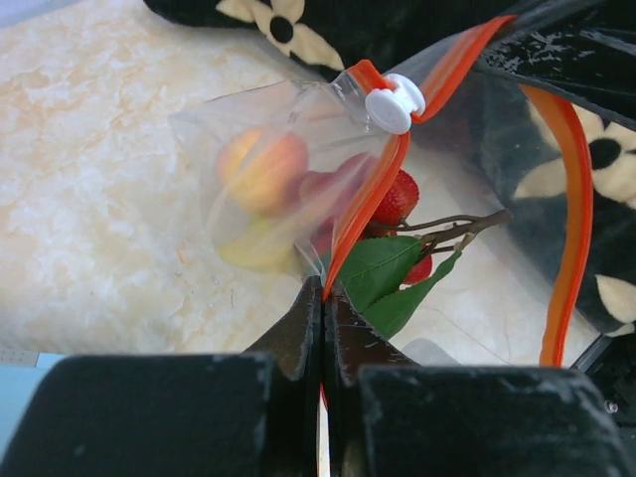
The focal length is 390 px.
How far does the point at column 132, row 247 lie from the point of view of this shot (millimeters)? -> 397mm from the camera.
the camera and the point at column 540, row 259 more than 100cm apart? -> no
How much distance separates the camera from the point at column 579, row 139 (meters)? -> The point at column 579, row 139 sits about 0.153m away.
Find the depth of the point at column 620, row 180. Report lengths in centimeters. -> Depth: 35.8cm.
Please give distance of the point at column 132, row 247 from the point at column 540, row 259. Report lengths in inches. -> It comes to 18.2in.
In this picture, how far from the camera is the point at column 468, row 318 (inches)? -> The point at column 468, row 318 sits about 17.1in away.
